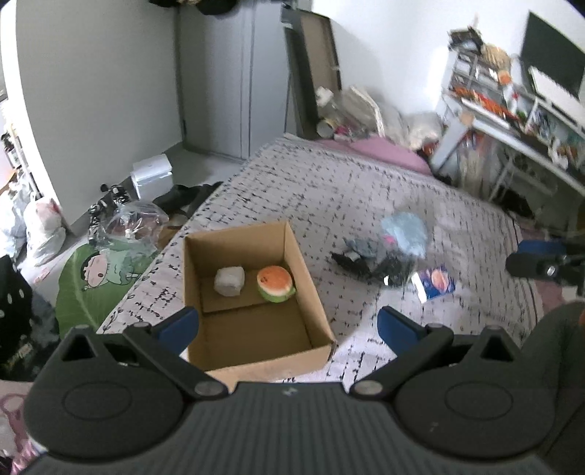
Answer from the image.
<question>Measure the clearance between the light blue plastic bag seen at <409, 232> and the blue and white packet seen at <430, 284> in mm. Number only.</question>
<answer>28</answer>
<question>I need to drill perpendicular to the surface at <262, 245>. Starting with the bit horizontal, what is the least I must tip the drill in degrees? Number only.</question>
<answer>6</answer>
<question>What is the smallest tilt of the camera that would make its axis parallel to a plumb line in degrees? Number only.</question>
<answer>45</answer>
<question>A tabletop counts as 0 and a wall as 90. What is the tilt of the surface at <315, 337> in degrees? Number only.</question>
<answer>88</answer>
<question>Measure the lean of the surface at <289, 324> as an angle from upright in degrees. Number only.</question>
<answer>88</answer>
